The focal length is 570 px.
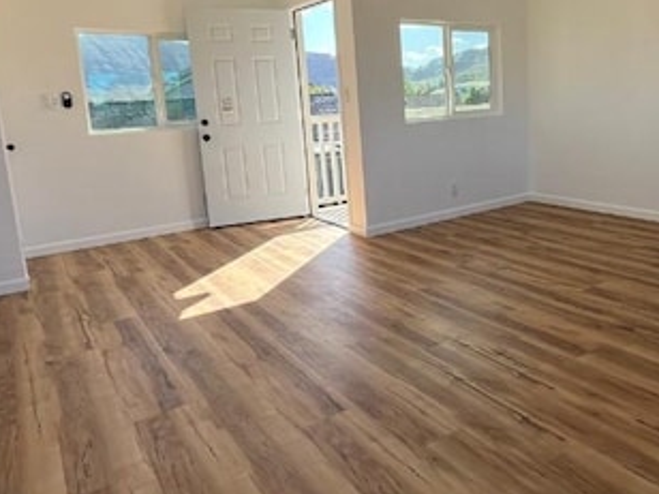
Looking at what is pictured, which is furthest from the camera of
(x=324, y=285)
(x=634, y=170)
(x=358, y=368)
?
(x=634, y=170)

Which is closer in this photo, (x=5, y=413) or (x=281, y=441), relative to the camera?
(x=281, y=441)

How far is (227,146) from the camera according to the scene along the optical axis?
5649 millimetres

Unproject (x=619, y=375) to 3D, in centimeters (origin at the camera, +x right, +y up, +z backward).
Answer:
(124, -55, -227)

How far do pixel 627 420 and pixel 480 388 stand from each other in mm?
601

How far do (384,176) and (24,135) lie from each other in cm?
289

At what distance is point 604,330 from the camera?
2685 millimetres

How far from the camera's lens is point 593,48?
473 cm

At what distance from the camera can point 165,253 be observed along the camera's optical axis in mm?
5072

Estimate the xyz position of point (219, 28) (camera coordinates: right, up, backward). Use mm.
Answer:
(-951, 2026, -5356)

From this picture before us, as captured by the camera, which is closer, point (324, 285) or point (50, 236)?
point (324, 285)

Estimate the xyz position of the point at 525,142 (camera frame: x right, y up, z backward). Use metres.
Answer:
(2.11, 1.13, -5.69)

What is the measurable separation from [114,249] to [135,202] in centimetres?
50

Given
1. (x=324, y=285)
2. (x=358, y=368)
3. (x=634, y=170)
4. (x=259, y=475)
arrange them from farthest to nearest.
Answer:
(x=634, y=170) > (x=324, y=285) > (x=358, y=368) > (x=259, y=475)

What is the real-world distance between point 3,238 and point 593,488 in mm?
3940

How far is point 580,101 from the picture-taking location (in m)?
5.00

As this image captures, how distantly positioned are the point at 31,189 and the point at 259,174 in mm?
1818

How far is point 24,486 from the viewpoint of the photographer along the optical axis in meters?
2.24

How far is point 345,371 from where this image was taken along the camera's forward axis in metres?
2.68

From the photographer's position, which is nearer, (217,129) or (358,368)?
(358,368)

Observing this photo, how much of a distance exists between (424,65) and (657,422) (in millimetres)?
3965

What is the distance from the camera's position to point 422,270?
3.95 metres

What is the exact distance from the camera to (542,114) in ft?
17.9
